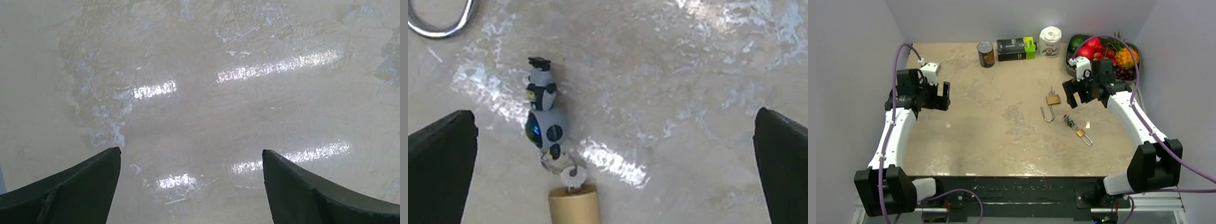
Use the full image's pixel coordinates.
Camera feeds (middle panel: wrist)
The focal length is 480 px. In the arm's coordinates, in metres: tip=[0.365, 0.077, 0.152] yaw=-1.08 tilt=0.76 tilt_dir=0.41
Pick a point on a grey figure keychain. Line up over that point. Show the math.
Grey figure keychain: at (546, 117)
Going straight down, the gripper lands at: (599, 66)
Gap right in the picture ≈ -0.031 m
Gap up in the picture ≈ -0.026 m
Picture right, in the arm's axes = (cos(yaw), sin(yaw)) = (cos(-1.08), sin(-1.08)) = (0.471, -0.882)
Picture up, in the arm's axes = (-sin(yaw), cos(yaw)) = (0.882, 0.471)
Move = gap right × picture right + gap up × picture up = -0.031 × (0.471, -0.882) + (-0.026) × (0.882, 0.471) = (-0.038, 0.015) m
New position = tip + move = (0.365, 0.077) + (-0.038, 0.015) = (0.327, 0.092) m
Length of the move = √((-0.038)² + 0.015²) = 0.041 m
Lined up before moving (within 0.02 m)? 0.041 ≥ 0.02, so no
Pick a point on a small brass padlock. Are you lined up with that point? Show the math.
Small brass padlock: at (573, 213)
Going straight down, the gripper lands at: (599, 66)
Gap right in the picture ≈ -0.017 m
Gap up in the picture ≈ -0.089 m
Picture right, in the arm's axes = (cos(yaw), sin(yaw)) = (cos(-1.08), sin(-1.08)) = (0.471, -0.882)
Picture up, in the arm's axes = (-sin(yaw), cos(yaw)) = (0.882, 0.471)
Move = gap right × picture right + gap up × picture up = -0.017 × (0.471, -0.882) + (-0.089) × (0.882, 0.471) = (-0.087, -0.027) m
New position = tip + move = (0.365, 0.077) + (-0.087, -0.027) = (0.278, 0.050) m
Length of the move = √((-0.087)² + (-0.027)²) = 0.091 m
Lined up (within 0.02 m)? 0.091 ≥ 0.02, so no
